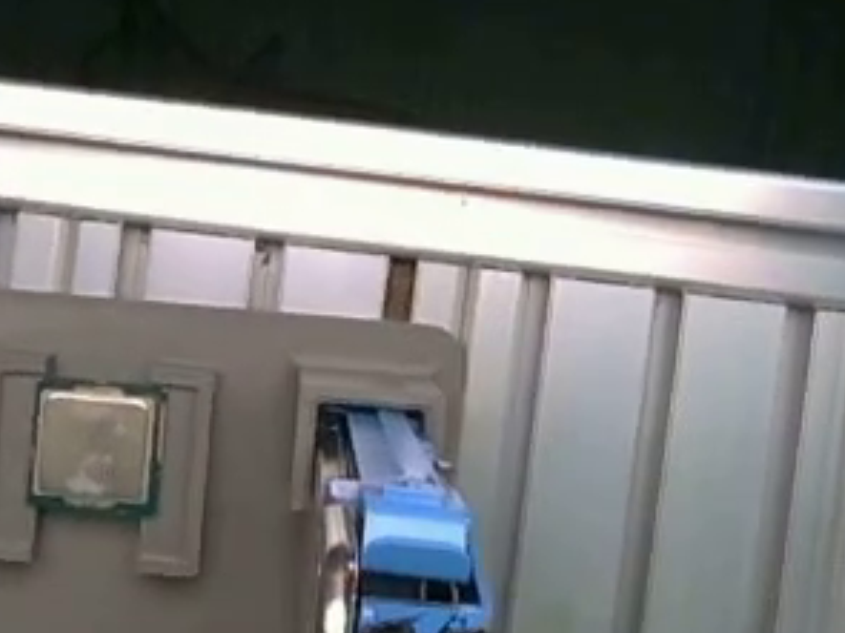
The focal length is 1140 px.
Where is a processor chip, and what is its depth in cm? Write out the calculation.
Pixel: (93, 431)
Edges: (91, 511), (101, 386)
Span in the image = sqrt((101 - 91)^2 + (511 - 386)^2) = 125 px
Actual span ≈ 3.6 cm
Depth = focal length * actual span / span in the image = 1140 * 3.6 / 125 = 32.8 cm
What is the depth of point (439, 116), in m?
1.14
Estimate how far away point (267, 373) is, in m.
0.33
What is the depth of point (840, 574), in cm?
33.5
